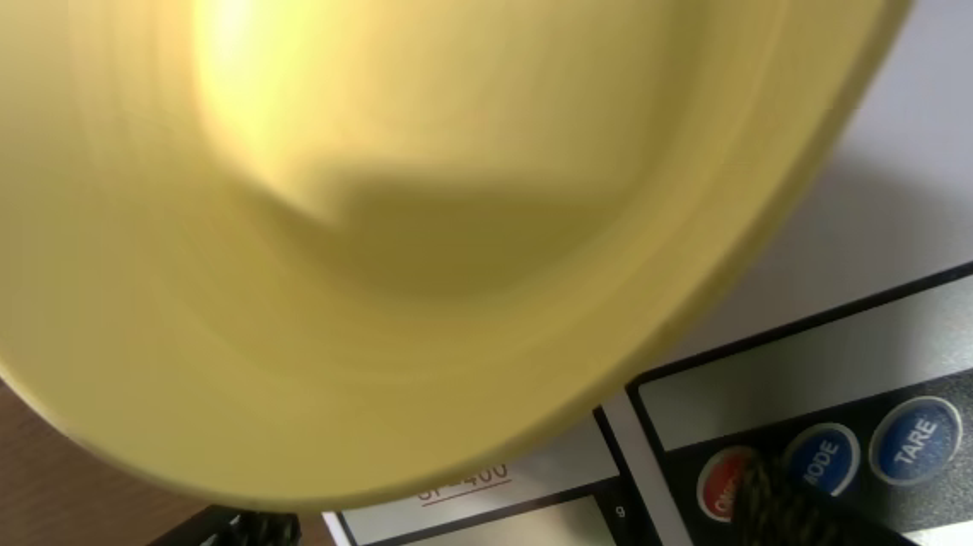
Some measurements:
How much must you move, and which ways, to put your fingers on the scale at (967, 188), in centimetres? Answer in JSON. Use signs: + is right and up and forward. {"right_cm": 6.8, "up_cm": 5.3, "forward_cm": 0.9}
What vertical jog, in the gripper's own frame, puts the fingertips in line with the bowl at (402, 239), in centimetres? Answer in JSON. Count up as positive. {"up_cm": 4.0}
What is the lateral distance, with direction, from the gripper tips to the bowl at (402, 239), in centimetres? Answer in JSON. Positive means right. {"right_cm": -1.8}
